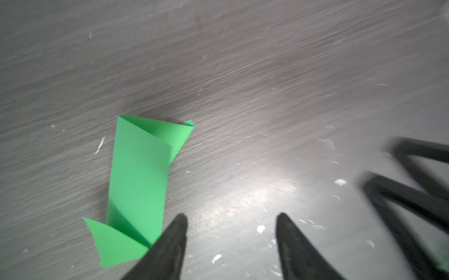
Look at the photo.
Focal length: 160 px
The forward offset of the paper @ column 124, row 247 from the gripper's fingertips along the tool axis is 4.1 centimetres.
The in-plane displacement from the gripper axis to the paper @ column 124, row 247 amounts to 11.5 centimetres to the left and 9.3 centimetres down.
